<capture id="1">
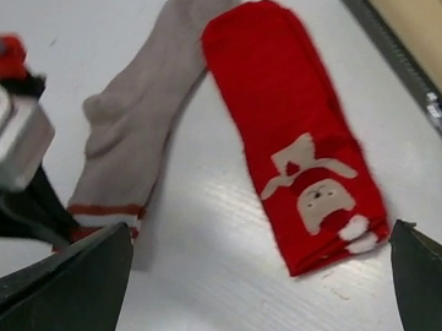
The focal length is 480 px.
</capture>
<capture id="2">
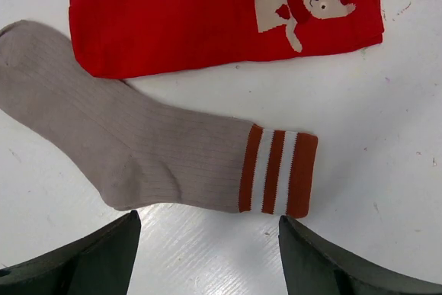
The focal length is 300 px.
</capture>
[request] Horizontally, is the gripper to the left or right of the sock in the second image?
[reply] Right
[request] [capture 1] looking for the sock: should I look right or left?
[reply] Right
